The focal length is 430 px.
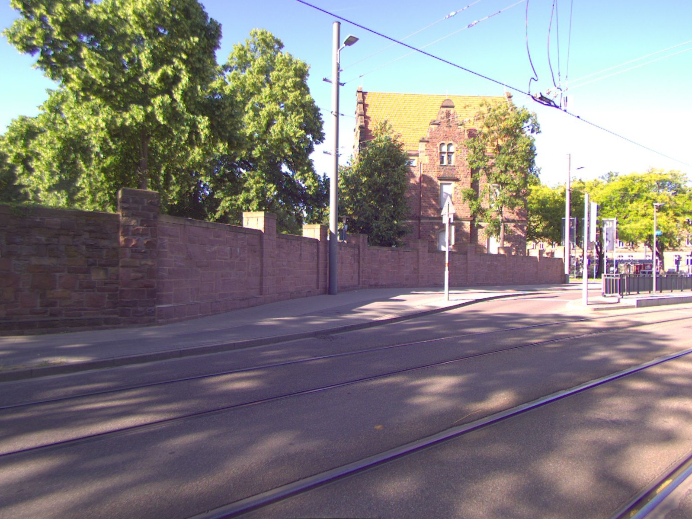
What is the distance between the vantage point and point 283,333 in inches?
335

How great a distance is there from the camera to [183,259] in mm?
9820

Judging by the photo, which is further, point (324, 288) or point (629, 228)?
point (629, 228)

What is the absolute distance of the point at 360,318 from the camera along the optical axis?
34.8ft

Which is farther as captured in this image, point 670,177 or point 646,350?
point 670,177

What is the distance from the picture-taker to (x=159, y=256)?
30.2 feet

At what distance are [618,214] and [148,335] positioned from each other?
189ft

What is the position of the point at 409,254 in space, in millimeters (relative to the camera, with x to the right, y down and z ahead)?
(3585, -293, 24017)

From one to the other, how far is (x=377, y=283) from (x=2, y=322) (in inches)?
654

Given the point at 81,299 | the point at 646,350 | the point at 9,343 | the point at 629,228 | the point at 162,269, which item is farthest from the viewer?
the point at 629,228

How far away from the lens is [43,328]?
7.92 metres

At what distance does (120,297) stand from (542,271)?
3352 centimetres

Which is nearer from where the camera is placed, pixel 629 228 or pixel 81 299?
pixel 81 299

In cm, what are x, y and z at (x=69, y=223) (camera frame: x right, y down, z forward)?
(-537, -66, 818)

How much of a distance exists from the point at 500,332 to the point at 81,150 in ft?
48.5

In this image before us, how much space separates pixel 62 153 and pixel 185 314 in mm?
9126

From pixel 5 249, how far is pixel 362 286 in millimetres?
14606

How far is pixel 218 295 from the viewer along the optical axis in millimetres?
11070

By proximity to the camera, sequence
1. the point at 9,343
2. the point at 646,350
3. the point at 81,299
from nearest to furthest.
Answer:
1. the point at 9,343
2. the point at 646,350
3. the point at 81,299

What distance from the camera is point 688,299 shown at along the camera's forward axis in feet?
63.6

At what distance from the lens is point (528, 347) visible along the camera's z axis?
7946 mm

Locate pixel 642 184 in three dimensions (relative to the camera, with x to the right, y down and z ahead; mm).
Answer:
(34596, -8405, 50488)

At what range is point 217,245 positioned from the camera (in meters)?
11.0
